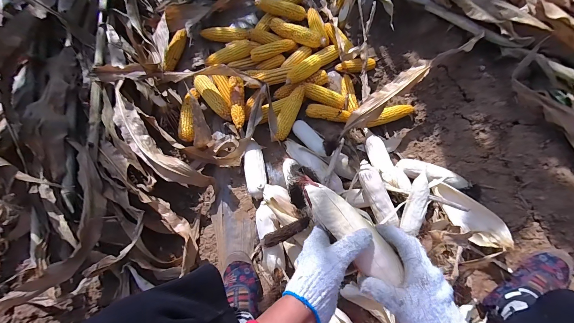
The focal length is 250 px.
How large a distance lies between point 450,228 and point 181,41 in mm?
1050

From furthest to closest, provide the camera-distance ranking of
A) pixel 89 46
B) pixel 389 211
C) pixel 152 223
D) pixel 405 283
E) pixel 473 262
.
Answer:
pixel 89 46
pixel 152 223
pixel 389 211
pixel 473 262
pixel 405 283

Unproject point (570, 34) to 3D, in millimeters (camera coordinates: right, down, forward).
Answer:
(790, -355, 710)

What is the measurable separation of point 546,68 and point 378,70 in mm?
460

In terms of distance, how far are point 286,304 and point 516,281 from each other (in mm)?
649

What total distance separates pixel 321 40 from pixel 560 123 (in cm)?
72.3

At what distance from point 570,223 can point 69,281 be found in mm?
1293

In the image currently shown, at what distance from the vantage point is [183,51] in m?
0.962

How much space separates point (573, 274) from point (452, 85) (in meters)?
0.597

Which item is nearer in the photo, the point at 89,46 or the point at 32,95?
the point at 32,95

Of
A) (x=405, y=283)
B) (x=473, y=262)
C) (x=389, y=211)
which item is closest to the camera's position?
(x=405, y=283)

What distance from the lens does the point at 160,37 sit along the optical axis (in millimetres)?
847

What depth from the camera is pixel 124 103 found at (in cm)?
75.5

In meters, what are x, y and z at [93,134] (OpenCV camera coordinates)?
(-0.544, -0.075, 0.716)

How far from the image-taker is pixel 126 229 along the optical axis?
692 mm

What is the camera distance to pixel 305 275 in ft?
0.980

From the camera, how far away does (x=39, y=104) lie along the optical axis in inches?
27.85

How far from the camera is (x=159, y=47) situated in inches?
32.90

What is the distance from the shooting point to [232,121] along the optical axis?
2.650 feet

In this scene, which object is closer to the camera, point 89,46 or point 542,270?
point 542,270

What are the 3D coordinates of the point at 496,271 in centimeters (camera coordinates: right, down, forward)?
(54.4, 28.5, 66.0)

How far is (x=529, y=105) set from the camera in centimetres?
74.0
